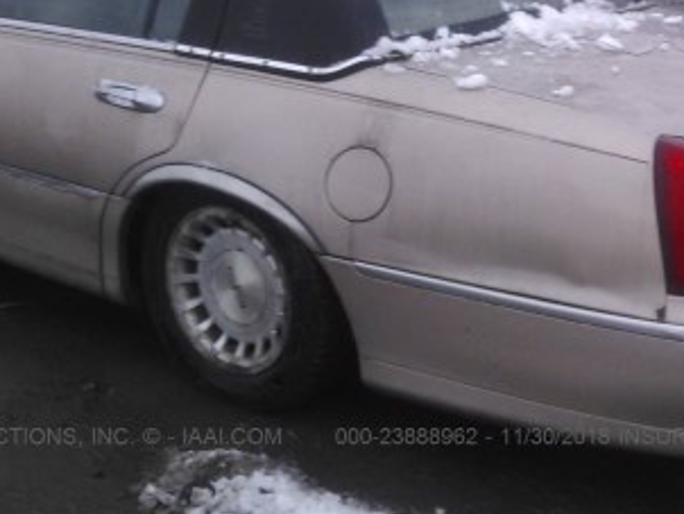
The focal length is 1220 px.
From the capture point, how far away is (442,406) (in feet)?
9.76

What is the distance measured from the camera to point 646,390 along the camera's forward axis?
2.65 m

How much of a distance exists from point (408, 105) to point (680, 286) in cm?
76

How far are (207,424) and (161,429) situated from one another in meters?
0.13

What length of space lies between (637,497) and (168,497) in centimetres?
116

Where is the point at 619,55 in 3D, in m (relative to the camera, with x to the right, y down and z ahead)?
(0.74, -0.54, 3.21)

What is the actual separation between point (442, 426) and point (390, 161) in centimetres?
86

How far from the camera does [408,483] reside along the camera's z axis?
10.2 feet

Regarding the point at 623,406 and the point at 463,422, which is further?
the point at 463,422

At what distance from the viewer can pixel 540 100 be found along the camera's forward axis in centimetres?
283

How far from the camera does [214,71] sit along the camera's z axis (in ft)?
10.6

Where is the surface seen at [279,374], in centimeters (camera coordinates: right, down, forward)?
(-17, 31, 328)

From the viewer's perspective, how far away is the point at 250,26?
321 centimetres

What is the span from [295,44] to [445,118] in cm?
51

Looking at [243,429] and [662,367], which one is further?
[243,429]

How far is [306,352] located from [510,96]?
86 centimetres

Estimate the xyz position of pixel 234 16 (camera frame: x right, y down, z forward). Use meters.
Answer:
(-0.29, -0.65, 3.25)

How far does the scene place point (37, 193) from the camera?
362 cm

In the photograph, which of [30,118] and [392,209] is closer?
[392,209]

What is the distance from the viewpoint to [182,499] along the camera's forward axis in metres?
3.03

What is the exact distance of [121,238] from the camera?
11.4 ft
